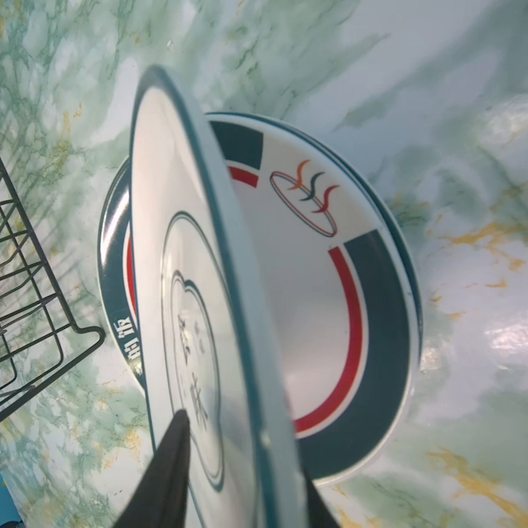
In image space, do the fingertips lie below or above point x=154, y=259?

below

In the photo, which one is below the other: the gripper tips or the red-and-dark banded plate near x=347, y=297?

the gripper tips

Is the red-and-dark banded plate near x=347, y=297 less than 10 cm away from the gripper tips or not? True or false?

true

